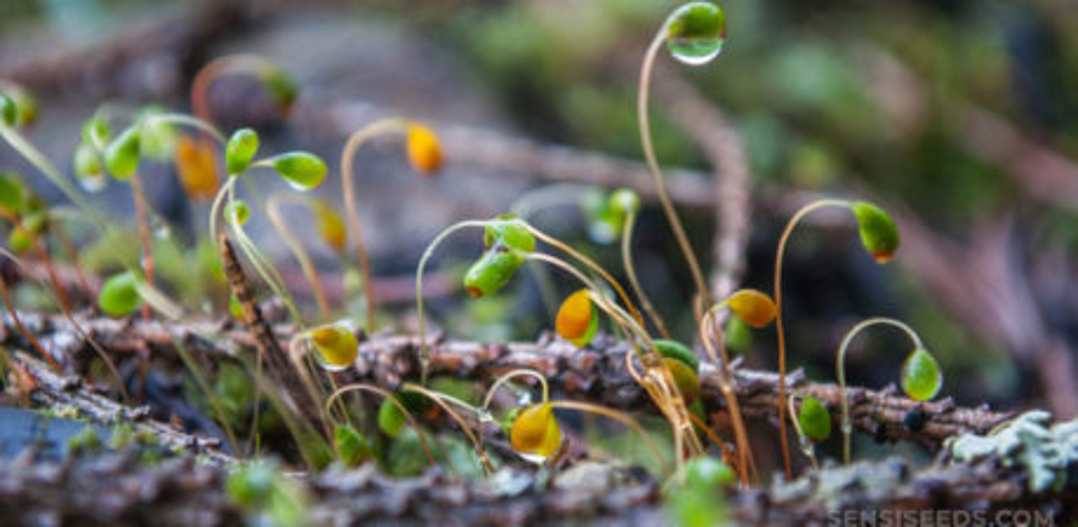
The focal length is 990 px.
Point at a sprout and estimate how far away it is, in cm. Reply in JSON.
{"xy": [876, 248], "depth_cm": 4.6}
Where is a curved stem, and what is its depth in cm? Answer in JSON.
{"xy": [780, 325], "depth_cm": 4.5}
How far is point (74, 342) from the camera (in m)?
0.05
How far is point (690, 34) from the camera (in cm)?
4.5
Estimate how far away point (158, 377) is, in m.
0.06
